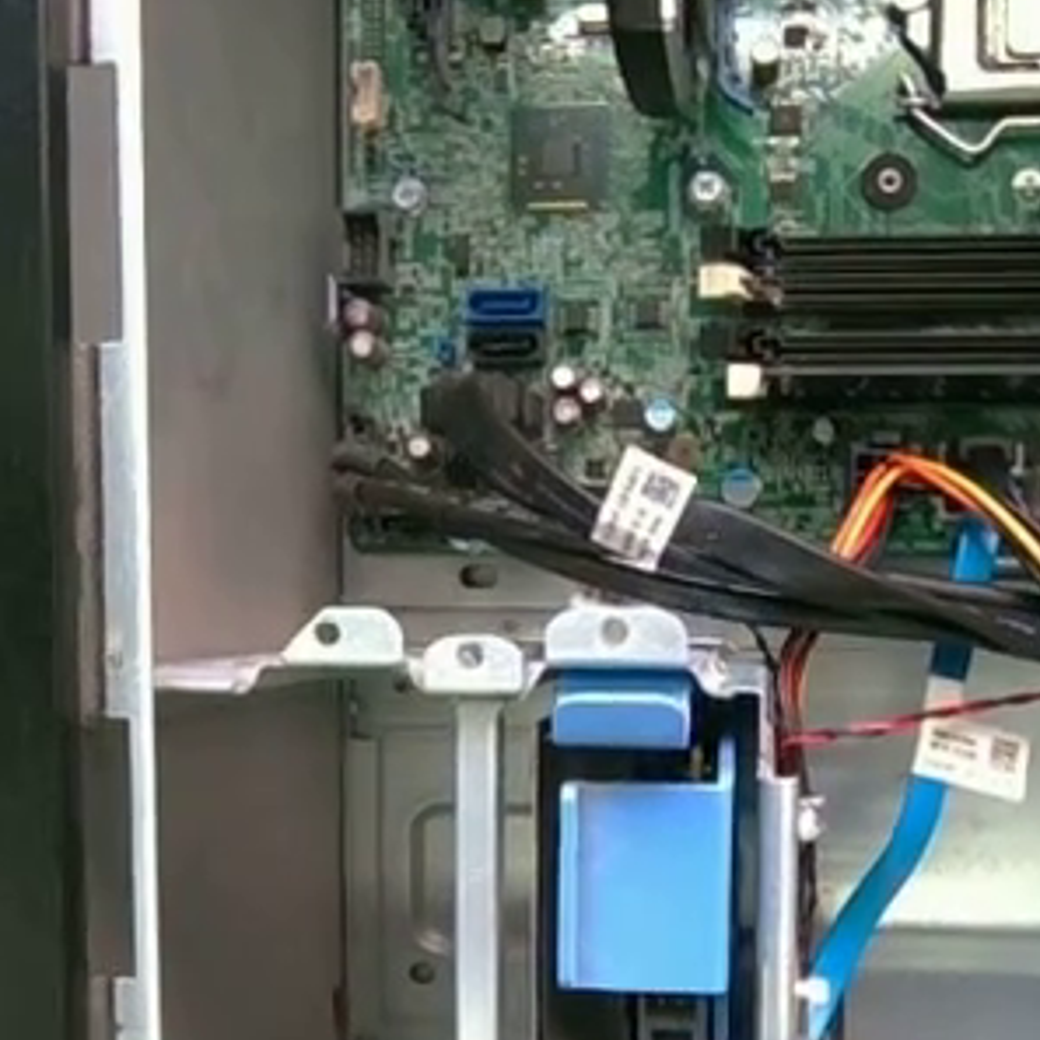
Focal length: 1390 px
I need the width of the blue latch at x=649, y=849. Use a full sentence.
The width across the blue latch at x=649, y=849 works out to 0.022 m.
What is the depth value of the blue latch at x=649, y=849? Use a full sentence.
The blue latch at x=649, y=849 sits 0.172 m from the camera.
